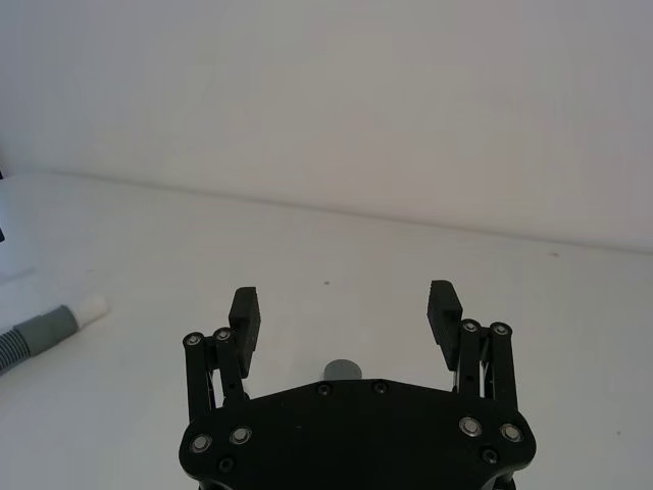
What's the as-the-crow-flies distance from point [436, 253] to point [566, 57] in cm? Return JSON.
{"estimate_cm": 24.8}
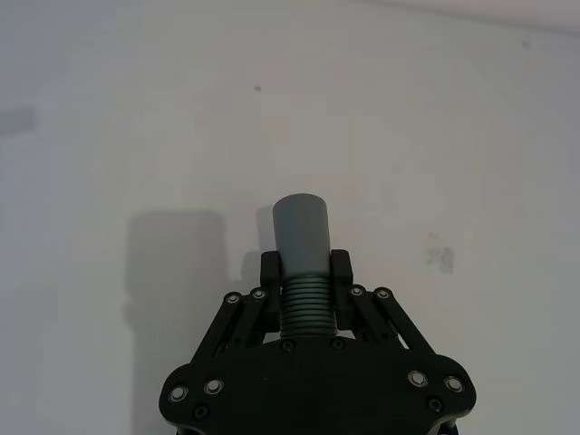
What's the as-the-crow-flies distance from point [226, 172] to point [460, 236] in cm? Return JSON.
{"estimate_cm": 14.8}
